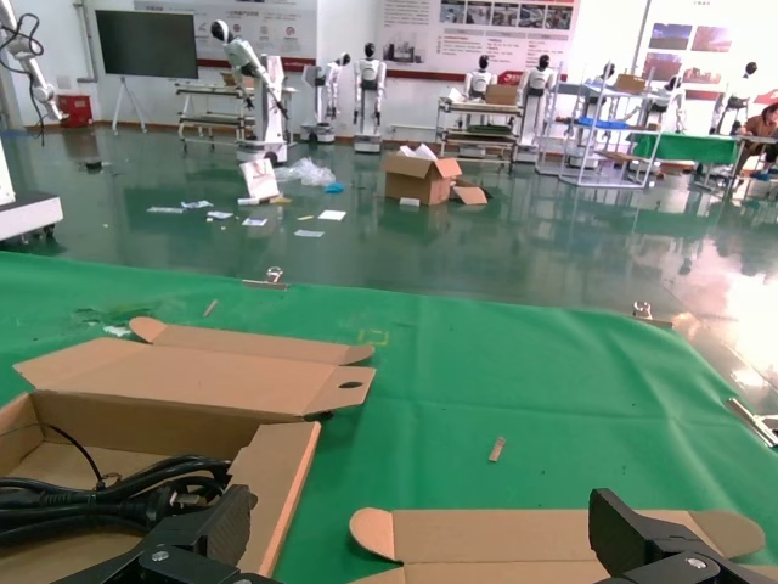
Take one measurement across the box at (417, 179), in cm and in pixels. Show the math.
Actual span ≈ 56.8 cm
Endpoints: (385, 177), (450, 182)
Span in the image = √((450 − 385)² + (182 − 177)²) = 65 px
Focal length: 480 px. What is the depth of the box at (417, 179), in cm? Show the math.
Distance = focal length × actual span / span in the image = 480 × 56.8 / 65 = 419.4 cm
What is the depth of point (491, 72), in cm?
546.3
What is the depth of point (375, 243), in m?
3.242
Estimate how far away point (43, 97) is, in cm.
414.4
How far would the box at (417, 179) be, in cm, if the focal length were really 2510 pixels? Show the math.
Distance = focal length × actual span / span in the image = 2510 × 56.8 / 65 = 2193.4 cm
